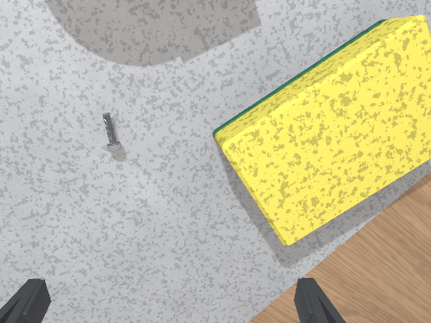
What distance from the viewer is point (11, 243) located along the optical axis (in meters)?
0.194

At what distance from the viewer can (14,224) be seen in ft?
0.625

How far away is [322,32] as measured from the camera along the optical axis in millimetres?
188

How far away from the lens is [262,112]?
17.3 cm

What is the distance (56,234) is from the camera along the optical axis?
197 millimetres

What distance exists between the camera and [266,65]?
0.617ft

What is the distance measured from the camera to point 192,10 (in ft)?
0.569

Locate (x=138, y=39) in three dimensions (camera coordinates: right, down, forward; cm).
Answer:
(-3.8, -6.1, 17.3)

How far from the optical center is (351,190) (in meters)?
0.184

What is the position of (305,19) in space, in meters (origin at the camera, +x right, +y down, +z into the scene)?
(0.046, -0.074, 0.184)

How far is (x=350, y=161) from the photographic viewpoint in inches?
7.04
